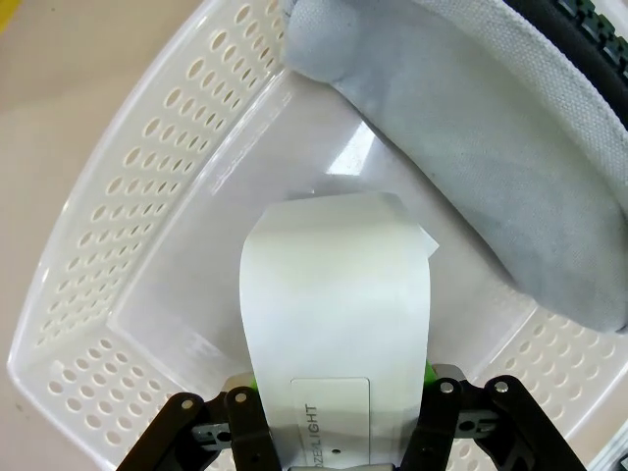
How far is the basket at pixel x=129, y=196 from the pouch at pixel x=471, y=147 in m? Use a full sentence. The actual distance between the basket at pixel x=129, y=196 and the pouch at pixel x=471, y=147 is close to 0.130 m.
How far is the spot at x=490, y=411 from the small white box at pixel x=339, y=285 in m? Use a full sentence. The actual distance between the spot at x=490, y=411 and the small white box at pixel x=339, y=285 is close to 0.062 m.
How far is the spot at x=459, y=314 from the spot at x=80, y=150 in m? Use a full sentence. The actual distance between the spot at x=459, y=314 and the spot at x=80, y=150 is close to 0.237 m.
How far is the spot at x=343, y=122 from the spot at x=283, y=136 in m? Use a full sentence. The actual distance between the spot at x=343, y=122 and the spot at x=283, y=136 is close to 0.031 m.
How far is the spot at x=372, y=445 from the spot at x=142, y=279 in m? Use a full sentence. The actual distance between the spot at x=372, y=445 and the spot at x=142, y=279 is close to 0.148 m.
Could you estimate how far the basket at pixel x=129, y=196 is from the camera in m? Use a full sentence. The basket at pixel x=129, y=196 lies at roughly 0.124 m from the camera.
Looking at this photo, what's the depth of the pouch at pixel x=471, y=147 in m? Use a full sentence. The pouch at pixel x=471, y=147 has a depth from the camera of 0.116 m.
